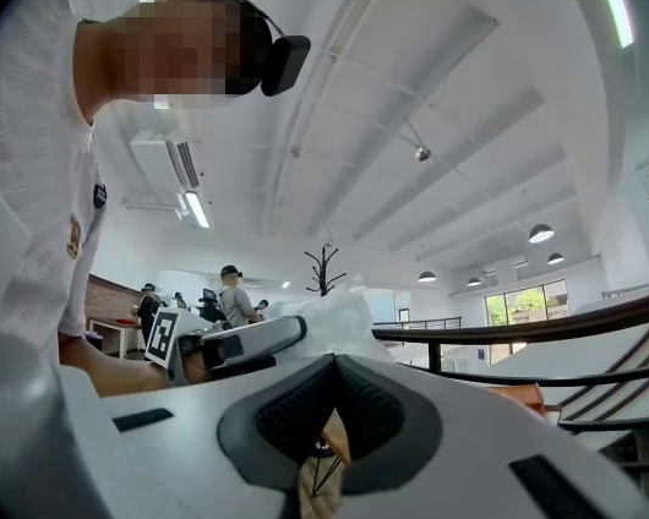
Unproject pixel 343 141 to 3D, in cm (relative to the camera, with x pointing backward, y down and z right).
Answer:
(-312.5, -222.7, 33.8)

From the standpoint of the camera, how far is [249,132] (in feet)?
9.072

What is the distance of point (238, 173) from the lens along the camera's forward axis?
3.629 metres

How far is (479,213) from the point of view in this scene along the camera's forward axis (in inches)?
176.69

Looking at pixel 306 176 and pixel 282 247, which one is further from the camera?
pixel 282 247

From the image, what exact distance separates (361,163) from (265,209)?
2.703 meters

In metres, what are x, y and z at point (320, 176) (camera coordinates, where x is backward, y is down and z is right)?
(-3.993, -1.877, -0.108)

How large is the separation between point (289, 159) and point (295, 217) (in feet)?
7.614

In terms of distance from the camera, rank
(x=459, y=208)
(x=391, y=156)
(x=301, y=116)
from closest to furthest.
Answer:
(x=301, y=116) < (x=391, y=156) < (x=459, y=208)

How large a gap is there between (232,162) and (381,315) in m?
6.410

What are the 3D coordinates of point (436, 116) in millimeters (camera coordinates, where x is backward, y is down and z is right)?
(-2420, -2497, 1912)

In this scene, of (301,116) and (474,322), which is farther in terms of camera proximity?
(474,322)

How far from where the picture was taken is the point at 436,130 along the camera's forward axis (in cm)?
266.4

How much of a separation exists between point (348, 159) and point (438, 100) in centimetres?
200.6

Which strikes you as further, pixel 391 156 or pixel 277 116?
pixel 391 156

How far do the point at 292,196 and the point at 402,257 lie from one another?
186.87 inches

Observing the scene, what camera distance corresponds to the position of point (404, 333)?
4.044 feet

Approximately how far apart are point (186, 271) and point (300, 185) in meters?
4.302

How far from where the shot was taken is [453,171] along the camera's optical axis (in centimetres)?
345.6

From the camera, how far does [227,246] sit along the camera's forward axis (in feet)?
18.105

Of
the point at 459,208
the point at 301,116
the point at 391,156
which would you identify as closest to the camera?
the point at 301,116

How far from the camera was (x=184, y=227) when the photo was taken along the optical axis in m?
5.156

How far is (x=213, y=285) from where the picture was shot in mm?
5290
